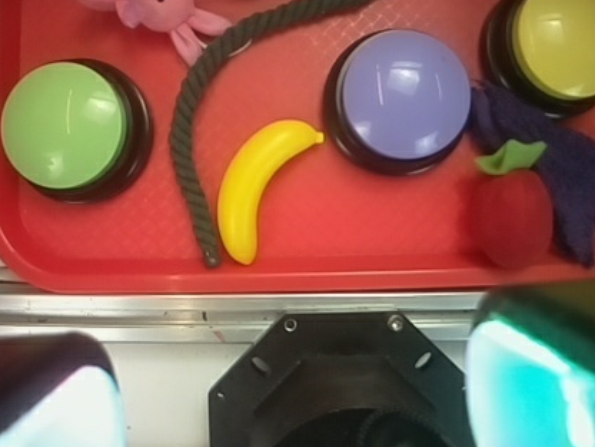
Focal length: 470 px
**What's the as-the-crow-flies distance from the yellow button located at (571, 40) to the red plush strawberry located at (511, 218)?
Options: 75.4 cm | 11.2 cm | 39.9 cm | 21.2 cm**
11.2 cm

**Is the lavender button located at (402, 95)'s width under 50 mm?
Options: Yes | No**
No

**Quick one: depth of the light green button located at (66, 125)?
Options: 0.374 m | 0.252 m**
0.252 m

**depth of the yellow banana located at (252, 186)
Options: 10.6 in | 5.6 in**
10.6 in

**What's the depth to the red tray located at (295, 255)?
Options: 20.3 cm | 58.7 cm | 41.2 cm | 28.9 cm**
28.9 cm

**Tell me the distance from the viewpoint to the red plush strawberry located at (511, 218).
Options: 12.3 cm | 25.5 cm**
25.5 cm

